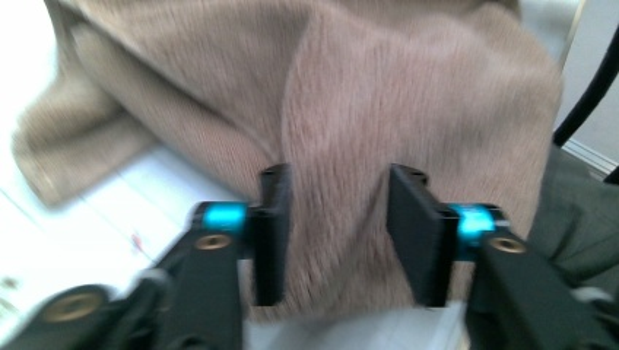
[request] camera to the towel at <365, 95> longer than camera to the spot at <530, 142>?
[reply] no
